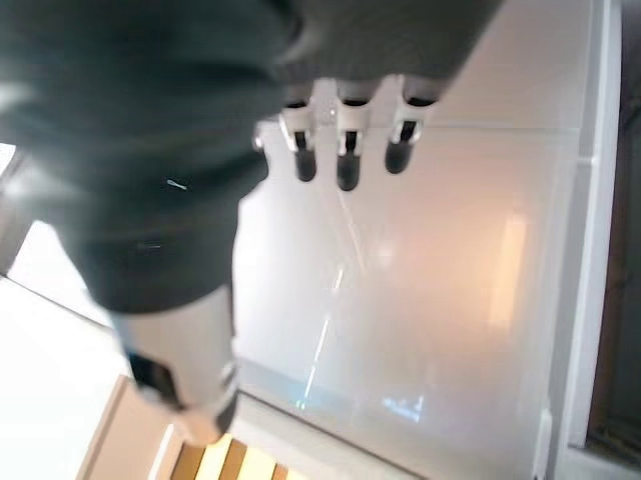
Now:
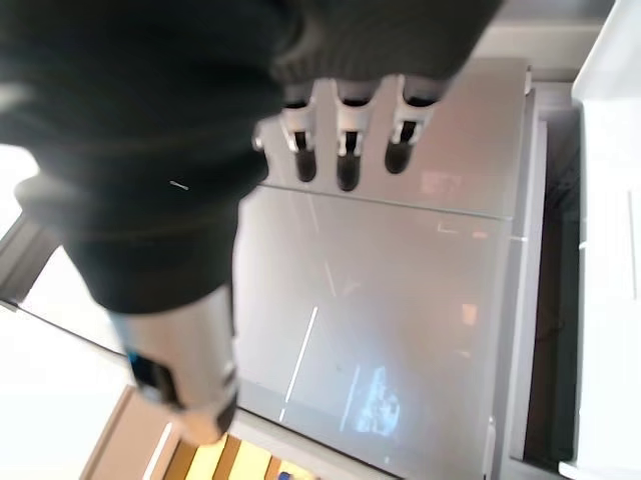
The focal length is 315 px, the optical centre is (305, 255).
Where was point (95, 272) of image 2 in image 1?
on the gripper
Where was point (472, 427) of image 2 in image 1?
[519, 413]
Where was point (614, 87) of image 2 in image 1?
out of view
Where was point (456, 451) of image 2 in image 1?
[496, 443]
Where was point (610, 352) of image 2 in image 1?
out of view
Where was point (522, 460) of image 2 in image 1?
[584, 448]
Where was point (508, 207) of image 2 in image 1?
[574, 115]
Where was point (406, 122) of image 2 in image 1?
on the gripper
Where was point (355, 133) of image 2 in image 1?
on the gripper
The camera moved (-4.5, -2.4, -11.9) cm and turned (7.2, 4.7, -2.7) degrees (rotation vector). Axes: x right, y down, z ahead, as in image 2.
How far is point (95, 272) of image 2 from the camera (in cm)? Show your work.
In image 1: it moves with the camera, so can't triangulate
Depth ≈ 6.2 cm
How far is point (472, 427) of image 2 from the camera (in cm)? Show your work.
In image 1: (519, 413)
Lens distortion: small
Without the rotation = (519, 413) rotated by (-7.2, -4.7, 2.7) degrees = (489, 466)
Shift in y = 466 − 427 = 39 px
Pixels from centre = 466 − 255 = 211 px
Depth = (focal length × move down − pixels from centre × move ahead) / shift = (315 × (-2.4) − 211 × (-11.9)) / 39 = (-756 − (-2510.9)) / 39 = 1754.9 / 39 = 45.0 cm
